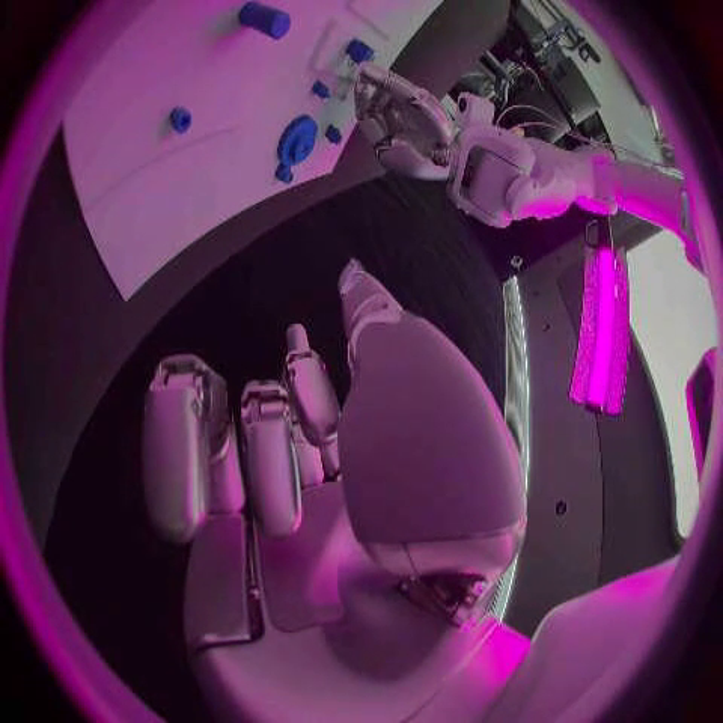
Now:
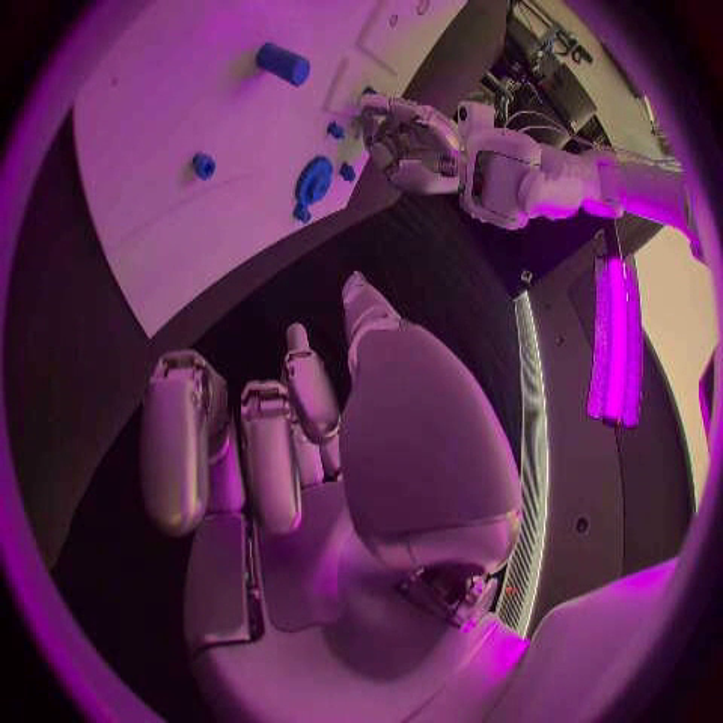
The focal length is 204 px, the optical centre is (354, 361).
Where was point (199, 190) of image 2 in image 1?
[176, 144]
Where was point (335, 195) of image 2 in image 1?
[319, 157]
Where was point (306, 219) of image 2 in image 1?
[288, 180]
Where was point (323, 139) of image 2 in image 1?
[307, 98]
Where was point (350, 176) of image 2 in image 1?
[336, 139]
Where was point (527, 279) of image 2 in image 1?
[517, 264]
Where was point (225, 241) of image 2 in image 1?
[203, 199]
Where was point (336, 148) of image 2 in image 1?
[321, 108]
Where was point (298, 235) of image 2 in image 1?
[281, 197]
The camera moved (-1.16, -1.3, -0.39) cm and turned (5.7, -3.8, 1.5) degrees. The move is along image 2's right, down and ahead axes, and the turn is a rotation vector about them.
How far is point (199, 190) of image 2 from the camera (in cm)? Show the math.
In image 1: (176, 144)
Lens distortion: too large to triangulate
Depth by eye ≈ 11.0 cm
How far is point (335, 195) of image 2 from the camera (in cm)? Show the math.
In image 1: (319, 157)
Lens distortion: too large to triangulate
Depth by eye ≈ 32.0 cm
